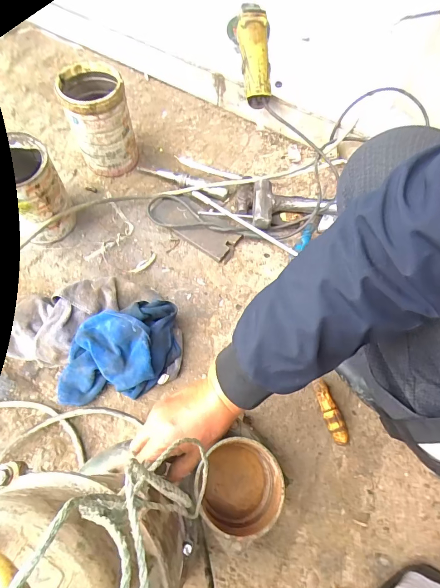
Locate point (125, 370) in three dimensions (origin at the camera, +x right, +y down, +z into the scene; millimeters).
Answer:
(-154, 124, 553)

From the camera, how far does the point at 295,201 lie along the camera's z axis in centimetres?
72.3

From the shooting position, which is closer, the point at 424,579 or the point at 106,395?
the point at 424,579

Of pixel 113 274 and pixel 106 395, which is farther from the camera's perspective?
pixel 113 274

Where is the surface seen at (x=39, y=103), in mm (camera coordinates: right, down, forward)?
(-504, -532, 949)

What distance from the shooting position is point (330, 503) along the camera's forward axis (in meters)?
0.534

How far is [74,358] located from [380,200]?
515mm

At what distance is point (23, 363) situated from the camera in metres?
0.619

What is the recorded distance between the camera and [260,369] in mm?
343

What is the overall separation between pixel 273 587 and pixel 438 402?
35.2 cm

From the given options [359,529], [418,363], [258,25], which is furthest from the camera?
[258,25]

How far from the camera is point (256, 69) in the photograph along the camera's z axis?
2.538 ft

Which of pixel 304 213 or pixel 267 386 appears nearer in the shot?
pixel 267 386

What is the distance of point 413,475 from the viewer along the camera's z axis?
0.554m

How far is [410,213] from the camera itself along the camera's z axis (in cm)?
23.6

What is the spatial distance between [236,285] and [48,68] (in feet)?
2.931

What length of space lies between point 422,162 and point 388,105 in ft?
2.111

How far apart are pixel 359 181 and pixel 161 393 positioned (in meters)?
0.461

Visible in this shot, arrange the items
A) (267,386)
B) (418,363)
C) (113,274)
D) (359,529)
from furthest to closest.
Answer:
(113,274) → (359,529) → (418,363) → (267,386)

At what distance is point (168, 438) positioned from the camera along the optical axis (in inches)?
14.47

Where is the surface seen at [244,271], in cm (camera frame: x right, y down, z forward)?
(5.2, -4.6, 71.0)

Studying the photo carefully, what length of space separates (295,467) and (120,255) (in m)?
0.525

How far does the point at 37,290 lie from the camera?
685mm
